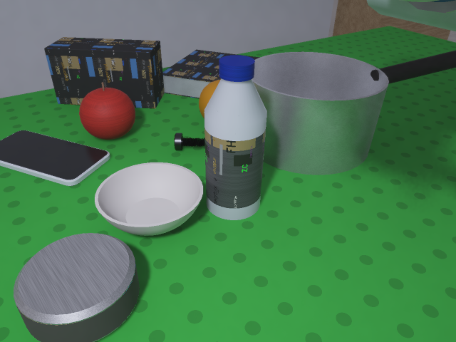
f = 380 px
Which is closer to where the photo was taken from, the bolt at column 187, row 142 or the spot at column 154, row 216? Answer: spot at column 154, row 216
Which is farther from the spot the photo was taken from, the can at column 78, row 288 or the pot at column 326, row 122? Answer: pot
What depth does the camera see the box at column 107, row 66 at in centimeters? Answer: 56
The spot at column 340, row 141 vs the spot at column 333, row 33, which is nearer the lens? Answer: spot at column 340, row 141
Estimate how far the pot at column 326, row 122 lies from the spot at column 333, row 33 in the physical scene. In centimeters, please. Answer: 249
